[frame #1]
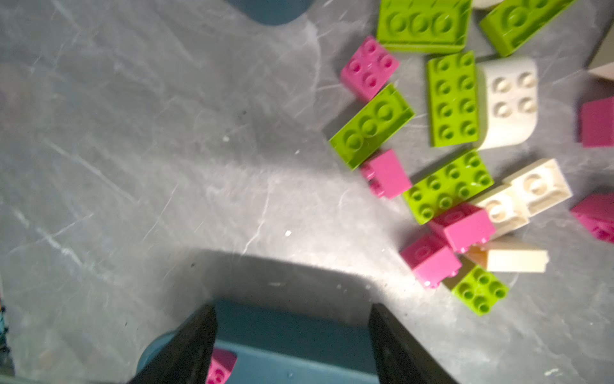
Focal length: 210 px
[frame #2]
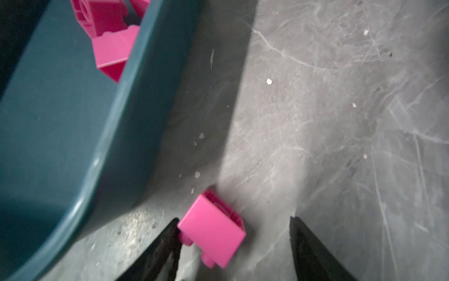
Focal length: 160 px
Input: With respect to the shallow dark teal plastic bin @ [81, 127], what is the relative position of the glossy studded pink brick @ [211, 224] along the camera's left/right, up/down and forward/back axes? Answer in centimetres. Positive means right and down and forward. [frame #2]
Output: [+10.2, +5.1, -3.2]
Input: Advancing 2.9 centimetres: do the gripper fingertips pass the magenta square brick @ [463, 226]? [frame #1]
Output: Nope.
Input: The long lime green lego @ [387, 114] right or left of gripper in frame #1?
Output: right
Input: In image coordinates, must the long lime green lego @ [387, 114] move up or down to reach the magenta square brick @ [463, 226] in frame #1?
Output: down
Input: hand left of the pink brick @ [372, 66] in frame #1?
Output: Yep.
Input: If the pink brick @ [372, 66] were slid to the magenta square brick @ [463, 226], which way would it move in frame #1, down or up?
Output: down
